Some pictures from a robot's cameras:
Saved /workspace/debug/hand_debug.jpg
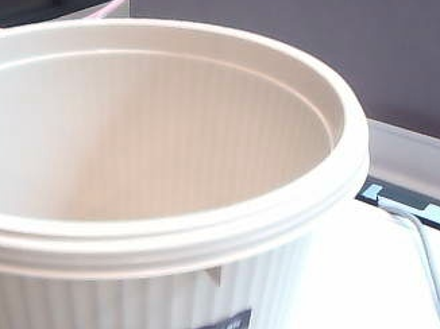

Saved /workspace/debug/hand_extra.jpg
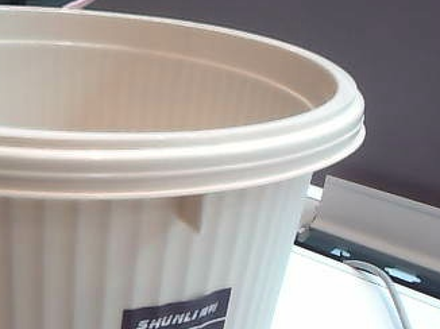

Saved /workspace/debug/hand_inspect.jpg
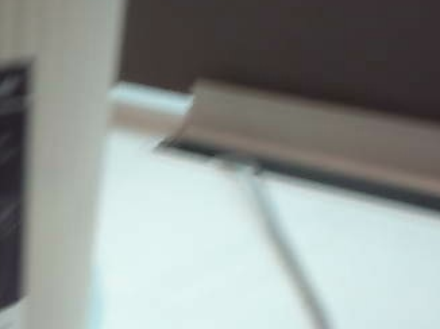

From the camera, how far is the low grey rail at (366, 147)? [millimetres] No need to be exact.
approximately 699 millimetres
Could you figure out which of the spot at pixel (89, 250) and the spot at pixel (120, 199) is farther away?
the spot at pixel (120, 199)
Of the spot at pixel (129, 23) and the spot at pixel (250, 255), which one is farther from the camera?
the spot at pixel (129, 23)
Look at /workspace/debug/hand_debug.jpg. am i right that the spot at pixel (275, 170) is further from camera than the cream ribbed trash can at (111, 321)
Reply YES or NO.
YES
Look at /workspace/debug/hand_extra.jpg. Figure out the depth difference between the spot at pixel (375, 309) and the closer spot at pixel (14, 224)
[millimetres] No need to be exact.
approximately 408 millimetres
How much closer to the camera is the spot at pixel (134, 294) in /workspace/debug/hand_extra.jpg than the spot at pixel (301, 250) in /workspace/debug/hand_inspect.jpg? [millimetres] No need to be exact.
308 millimetres
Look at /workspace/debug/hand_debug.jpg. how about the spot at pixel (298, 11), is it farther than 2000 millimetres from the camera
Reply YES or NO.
NO
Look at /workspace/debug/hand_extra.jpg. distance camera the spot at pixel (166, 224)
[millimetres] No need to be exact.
approximately 186 millimetres
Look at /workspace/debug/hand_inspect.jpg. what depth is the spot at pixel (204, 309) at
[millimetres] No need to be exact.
approximately 413 millimetres
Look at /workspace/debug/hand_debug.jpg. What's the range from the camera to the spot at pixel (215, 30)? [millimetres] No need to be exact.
approximately 399 millimetres
